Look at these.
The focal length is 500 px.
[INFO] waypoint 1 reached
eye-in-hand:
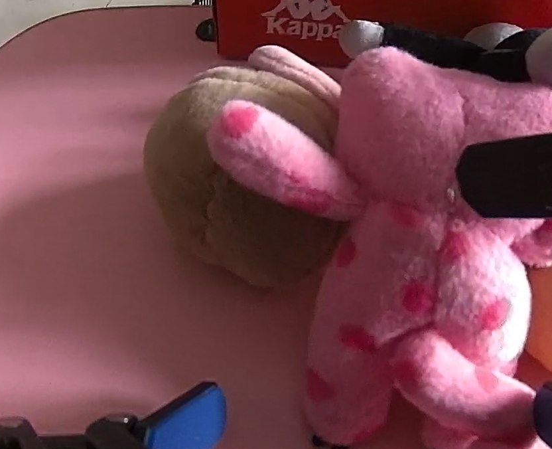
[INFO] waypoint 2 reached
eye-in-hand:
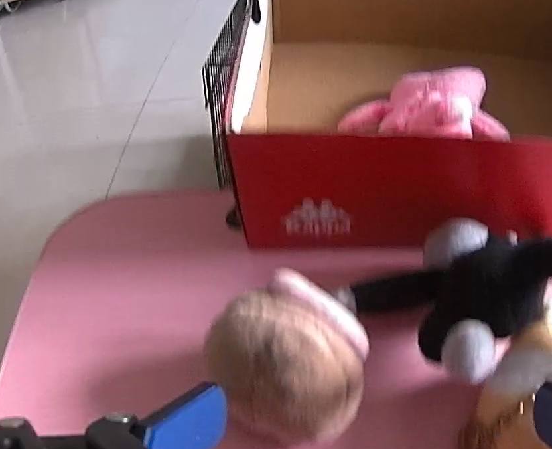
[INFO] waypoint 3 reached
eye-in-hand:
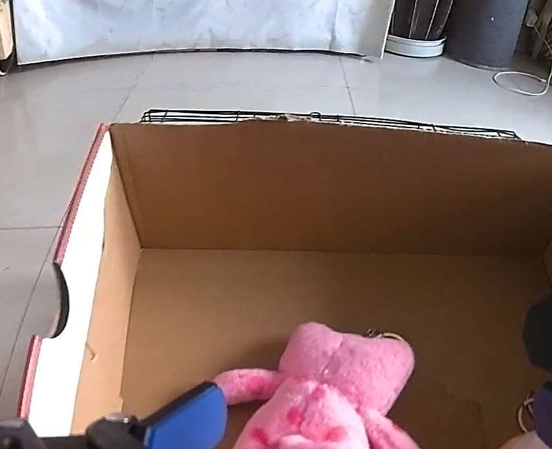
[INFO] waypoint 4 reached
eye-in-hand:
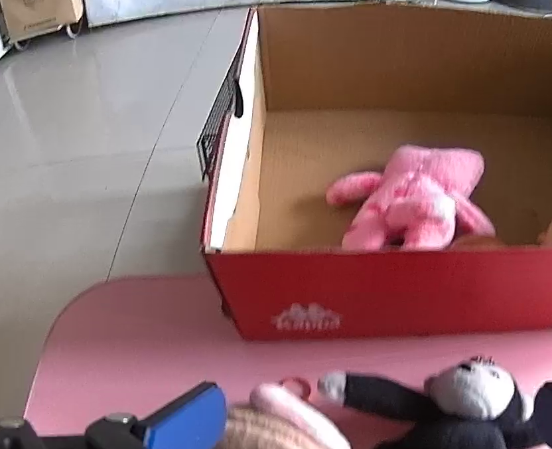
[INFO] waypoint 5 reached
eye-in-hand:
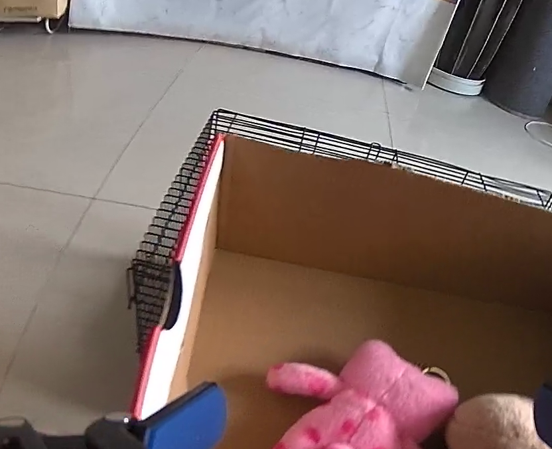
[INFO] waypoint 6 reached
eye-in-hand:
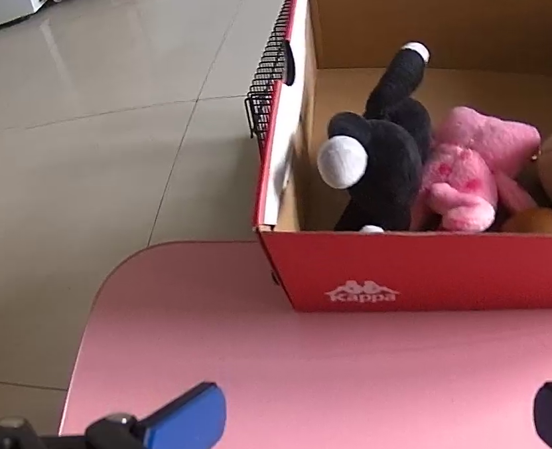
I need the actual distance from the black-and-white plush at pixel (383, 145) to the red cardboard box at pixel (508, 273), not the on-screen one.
0.103 m

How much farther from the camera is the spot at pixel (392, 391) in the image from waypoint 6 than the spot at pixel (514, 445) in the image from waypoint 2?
0.099 m

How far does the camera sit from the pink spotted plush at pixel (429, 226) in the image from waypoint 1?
0.128 m

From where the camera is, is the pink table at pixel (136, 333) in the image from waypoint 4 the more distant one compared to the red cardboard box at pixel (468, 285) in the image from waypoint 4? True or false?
true

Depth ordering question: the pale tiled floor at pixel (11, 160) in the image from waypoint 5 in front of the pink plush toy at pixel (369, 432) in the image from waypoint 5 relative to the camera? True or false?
false

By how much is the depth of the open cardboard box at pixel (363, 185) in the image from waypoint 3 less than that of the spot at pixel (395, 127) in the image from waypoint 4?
0.132 m

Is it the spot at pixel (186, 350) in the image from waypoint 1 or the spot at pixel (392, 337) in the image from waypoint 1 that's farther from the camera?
the spot at pixel (186, 350) in the image from waypoint 1

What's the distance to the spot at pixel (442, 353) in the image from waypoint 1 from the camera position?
0.126 m

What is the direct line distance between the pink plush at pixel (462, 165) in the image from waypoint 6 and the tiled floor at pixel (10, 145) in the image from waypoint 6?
1.036 m

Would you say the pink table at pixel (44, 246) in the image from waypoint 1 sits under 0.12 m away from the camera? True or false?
false

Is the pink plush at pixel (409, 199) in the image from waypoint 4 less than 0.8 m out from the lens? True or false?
true

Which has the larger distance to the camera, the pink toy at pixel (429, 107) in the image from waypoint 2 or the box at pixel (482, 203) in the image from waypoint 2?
the pink toy

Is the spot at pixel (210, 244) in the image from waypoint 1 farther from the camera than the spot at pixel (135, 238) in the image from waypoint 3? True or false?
false

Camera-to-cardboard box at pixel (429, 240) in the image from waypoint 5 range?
0.339 m

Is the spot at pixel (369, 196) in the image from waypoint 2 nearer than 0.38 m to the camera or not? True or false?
true

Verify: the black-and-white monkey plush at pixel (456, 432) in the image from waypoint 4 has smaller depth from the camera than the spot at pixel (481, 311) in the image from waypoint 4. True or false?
true

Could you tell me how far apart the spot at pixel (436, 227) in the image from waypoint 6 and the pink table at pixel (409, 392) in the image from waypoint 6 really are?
0.110 m

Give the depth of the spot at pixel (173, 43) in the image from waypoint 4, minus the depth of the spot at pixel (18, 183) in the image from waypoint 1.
1.159 m

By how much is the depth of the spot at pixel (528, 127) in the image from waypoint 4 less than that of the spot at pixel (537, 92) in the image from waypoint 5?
1.055 m

